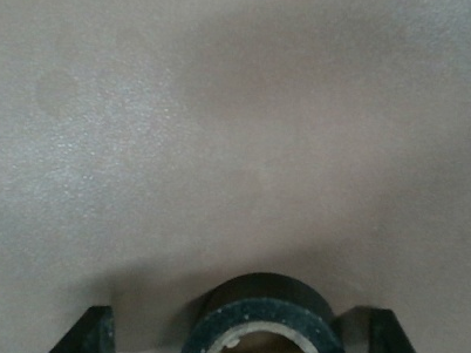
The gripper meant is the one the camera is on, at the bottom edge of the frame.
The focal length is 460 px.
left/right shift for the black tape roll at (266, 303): 1.0 centimetres right.
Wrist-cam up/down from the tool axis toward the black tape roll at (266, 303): Up.
